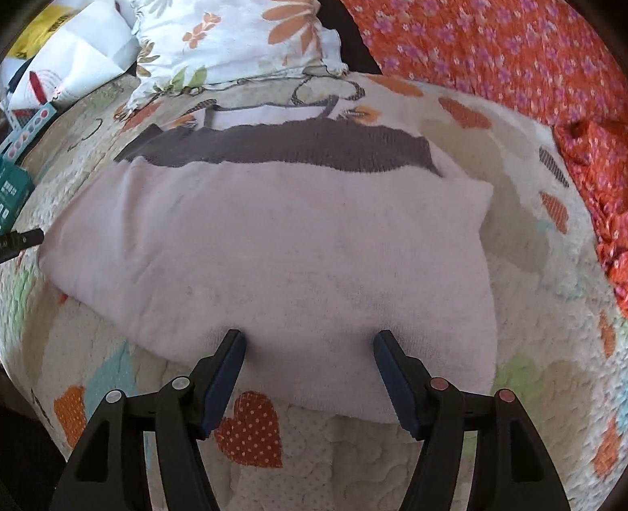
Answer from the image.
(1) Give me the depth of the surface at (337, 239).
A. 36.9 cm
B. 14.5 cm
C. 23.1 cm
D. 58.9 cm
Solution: B
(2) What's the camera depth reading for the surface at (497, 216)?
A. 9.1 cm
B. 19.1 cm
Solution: B
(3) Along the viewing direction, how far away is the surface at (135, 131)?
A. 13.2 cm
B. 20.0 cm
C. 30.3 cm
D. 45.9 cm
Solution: C
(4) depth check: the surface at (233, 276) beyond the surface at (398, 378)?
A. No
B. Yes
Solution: B
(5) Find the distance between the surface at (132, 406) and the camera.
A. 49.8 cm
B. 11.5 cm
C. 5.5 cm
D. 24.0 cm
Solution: C
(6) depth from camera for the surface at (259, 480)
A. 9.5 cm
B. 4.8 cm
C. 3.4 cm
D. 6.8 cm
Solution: A
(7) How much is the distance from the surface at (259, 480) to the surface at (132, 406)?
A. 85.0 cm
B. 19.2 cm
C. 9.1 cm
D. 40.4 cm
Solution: C
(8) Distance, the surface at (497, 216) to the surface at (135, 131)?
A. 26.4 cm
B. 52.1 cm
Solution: B
